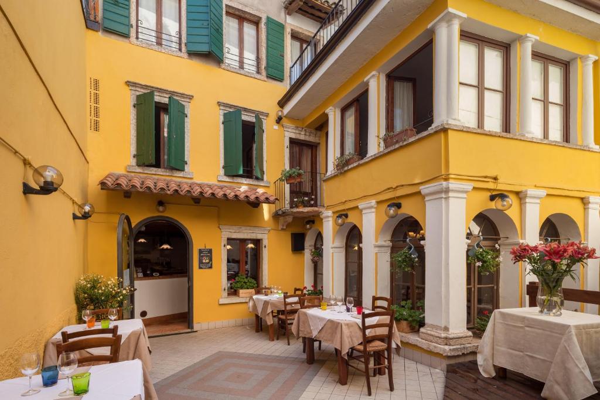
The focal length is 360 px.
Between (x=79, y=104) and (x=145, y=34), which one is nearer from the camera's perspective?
(x=79, y=104)

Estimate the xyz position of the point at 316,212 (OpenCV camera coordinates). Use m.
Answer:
(0.46, 0.35, 9.84)

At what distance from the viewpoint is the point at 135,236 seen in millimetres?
10758

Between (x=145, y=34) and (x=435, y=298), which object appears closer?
(x=435, y=298)

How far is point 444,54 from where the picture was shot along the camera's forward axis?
19.6ft

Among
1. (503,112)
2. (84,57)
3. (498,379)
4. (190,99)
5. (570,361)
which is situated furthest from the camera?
(190,99)

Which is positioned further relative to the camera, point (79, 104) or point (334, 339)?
point (79, 104)

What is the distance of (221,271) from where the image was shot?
9.41m

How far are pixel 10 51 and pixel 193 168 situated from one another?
6211mm

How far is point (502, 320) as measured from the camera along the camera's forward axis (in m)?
5.00

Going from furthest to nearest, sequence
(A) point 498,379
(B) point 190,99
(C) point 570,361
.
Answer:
1. (B) point 190,99
2. (A) point 498,379
3. (C) point 570,361

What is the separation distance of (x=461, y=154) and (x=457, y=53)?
1.70 meters

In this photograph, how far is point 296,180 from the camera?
9.79m

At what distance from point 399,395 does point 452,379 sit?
2.99 ft

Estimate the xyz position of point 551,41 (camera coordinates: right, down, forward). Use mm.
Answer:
(4752, -2987, 6773)

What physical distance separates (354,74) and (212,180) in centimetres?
447

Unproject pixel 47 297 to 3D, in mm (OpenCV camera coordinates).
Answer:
(-2957, 1144, 4195)

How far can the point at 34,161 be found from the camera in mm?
3740

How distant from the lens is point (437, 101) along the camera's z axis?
602cm

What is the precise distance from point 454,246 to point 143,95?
7.55m

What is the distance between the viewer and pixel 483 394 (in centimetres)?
461

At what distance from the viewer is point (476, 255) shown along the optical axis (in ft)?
19.2

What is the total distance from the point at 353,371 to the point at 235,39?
902 centimetres
